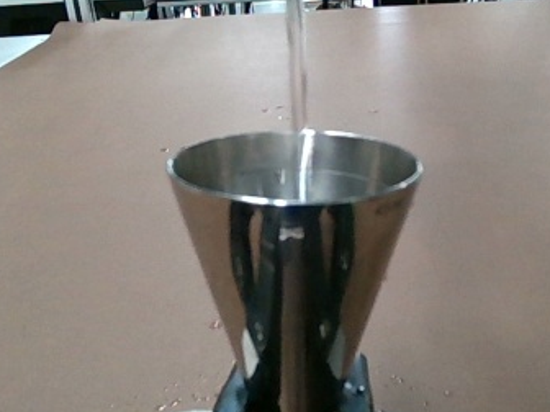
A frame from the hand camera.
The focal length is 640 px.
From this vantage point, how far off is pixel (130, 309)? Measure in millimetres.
approx. 377 millimetres
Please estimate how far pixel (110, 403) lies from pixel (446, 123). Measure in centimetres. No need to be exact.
approx. 41 centimetres
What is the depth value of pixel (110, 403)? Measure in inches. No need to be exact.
approx. 12 inches
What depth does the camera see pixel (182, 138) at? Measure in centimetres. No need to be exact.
approx. 63 centimetres
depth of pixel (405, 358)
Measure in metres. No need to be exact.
approx. 0.31 metres
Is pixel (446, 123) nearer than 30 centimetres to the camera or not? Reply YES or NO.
NO
